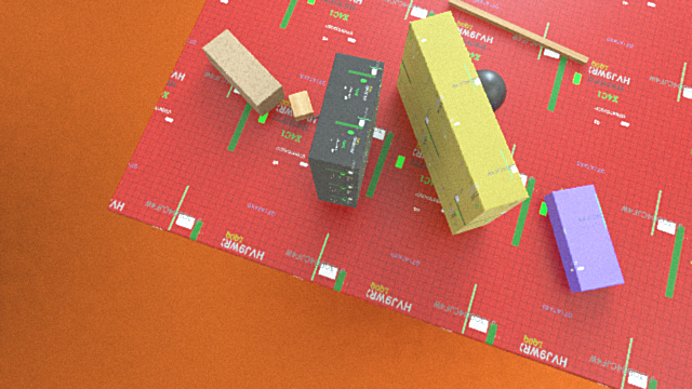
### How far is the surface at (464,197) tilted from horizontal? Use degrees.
Approx. 90°.

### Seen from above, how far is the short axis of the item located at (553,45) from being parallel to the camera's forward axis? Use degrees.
Approx. 28°.

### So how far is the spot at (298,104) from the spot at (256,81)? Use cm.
Approx. 6cm.

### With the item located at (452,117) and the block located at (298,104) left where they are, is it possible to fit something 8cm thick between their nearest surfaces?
Yes.

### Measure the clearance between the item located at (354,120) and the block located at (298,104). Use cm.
Approx. 3cm.

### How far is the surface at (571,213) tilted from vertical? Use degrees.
Approx. 90°.

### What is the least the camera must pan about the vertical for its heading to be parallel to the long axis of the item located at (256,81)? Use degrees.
Approx. 42°.

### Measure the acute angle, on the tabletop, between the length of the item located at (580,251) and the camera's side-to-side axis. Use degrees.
Approx. 80°.

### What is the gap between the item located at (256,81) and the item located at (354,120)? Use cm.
Approx. 8cm.

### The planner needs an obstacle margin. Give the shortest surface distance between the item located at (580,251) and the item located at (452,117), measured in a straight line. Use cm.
Approx. 8cm.

